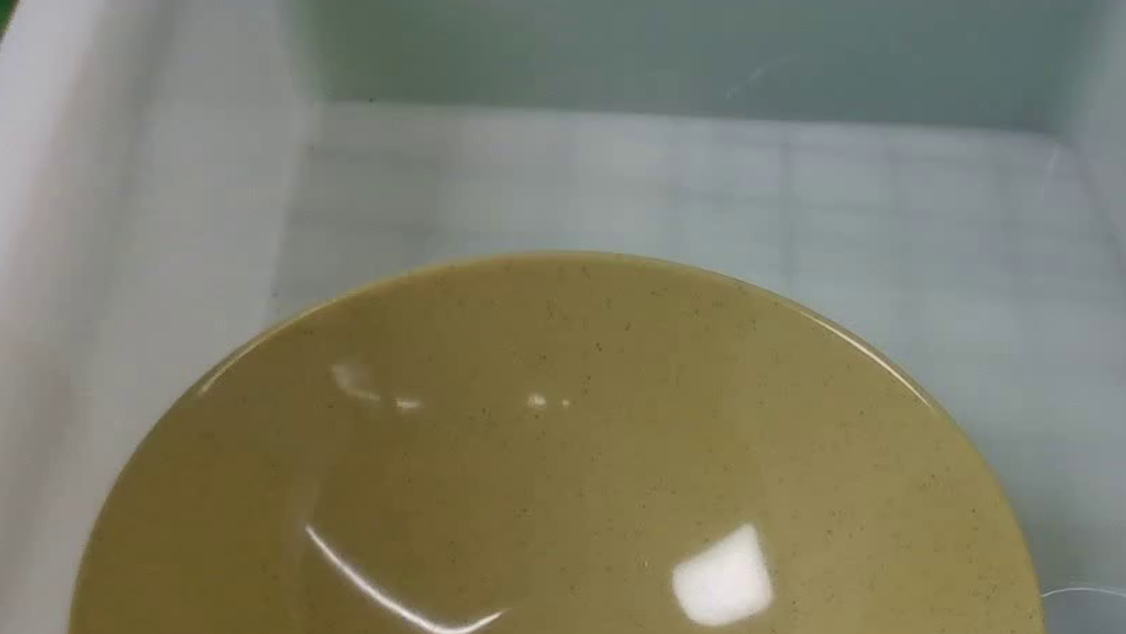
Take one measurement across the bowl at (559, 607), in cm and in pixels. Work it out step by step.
True span ≈ 22.1 cm
Opposite edges: (72, 607), (1039, 607)
Span in the image = 1039 - 72 = 967 px
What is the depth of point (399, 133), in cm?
52.7
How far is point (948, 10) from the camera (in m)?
0.527
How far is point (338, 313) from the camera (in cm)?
34.9
